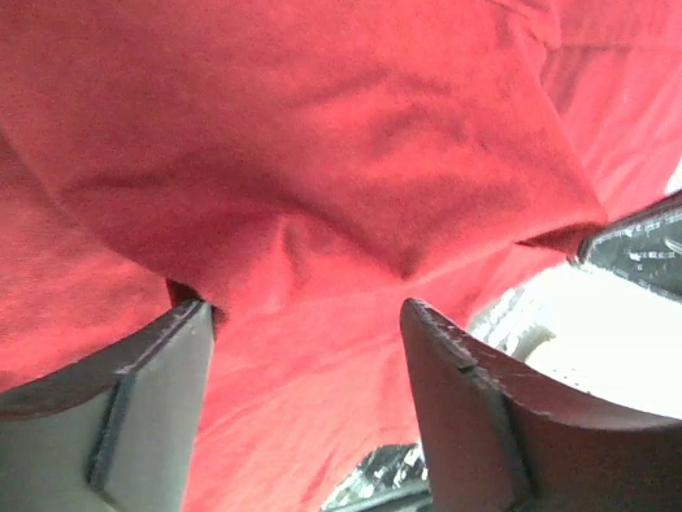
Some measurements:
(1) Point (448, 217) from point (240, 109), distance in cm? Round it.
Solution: ~9 cm
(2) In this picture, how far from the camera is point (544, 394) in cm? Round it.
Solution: ~8 cm
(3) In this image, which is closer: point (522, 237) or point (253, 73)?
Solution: Point (253, 73)
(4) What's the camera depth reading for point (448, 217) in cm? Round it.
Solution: ~21 cm
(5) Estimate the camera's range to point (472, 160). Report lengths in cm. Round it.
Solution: ~22 cm
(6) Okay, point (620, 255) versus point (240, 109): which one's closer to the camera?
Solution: Point (240, 109)
